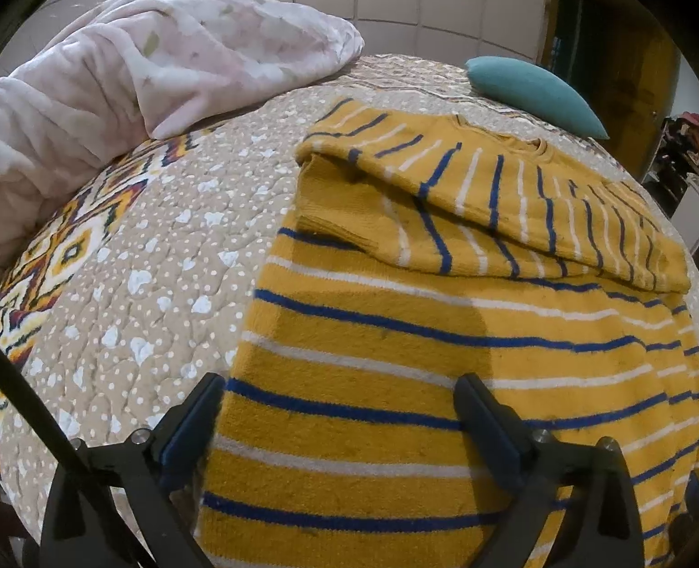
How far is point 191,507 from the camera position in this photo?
6.2cm

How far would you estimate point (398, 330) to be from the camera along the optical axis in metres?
0.12

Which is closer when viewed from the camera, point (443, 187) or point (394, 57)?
point (443, 187)

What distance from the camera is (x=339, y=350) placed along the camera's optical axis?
0.352 ft

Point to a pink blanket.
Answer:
[154, 68]

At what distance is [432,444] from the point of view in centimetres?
8.5

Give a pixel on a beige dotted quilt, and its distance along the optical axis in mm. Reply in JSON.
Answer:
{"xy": [154, 264], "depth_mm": 139}

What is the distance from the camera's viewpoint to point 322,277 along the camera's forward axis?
130mm

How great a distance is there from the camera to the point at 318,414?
90mm

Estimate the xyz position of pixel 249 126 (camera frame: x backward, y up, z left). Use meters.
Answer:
(-0.277, 0.187, 0.115)

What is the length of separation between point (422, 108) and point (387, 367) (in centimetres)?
40.2

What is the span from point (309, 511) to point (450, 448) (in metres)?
0.05

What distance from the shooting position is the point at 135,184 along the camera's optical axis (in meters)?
0.21

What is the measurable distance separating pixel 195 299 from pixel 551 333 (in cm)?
18.3

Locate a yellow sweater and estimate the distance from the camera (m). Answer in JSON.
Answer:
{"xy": [390, 337], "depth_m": 0.112}

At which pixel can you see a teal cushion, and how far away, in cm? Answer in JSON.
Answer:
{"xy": [531, 96], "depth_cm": 46.7}

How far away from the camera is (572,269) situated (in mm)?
135

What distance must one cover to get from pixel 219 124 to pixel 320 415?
0.39 m

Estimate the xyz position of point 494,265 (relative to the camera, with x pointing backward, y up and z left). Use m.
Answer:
(-0.135, 0.011, -0.077)

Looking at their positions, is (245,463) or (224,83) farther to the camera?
(224,83)

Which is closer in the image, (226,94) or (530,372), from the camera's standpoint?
(530,372)
